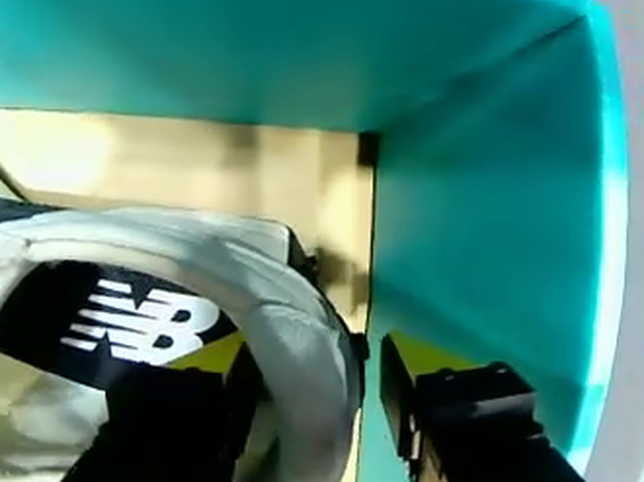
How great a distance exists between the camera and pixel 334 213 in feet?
0.650

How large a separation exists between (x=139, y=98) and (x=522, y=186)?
140mm

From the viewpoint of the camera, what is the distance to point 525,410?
2.85 inches

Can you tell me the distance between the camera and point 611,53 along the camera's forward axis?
0.066 m

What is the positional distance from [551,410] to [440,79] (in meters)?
0.098

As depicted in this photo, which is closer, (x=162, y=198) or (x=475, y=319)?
(x=475, y=319)

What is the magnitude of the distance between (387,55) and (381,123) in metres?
0.076

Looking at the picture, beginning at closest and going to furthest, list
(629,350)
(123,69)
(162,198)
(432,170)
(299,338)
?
(299,338), (123,69), (432,170), (162,198), (629,350)

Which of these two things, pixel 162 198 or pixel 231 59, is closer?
pixel 231 59

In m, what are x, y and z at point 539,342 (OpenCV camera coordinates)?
(0.051, 0.026, 0.087)

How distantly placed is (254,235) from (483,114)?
10.1 cm

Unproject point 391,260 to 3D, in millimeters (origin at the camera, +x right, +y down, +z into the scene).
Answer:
(30, 9, 177)

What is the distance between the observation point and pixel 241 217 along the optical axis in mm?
177

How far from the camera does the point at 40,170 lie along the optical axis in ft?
0.533

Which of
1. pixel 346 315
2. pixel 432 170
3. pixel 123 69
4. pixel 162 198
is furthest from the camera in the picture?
pixel 346 315

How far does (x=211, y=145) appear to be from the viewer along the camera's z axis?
0.182 m

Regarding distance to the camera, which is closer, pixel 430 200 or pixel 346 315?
pixel 430 200

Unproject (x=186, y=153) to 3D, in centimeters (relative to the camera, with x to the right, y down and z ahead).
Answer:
(-6.3, -3.9, 18.0)

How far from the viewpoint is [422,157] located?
148 millimetres

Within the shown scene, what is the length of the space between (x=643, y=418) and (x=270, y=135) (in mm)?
415

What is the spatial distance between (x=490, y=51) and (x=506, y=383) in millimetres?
80

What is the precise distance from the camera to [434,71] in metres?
0.109

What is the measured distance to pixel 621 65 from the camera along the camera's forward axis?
242 millimetres
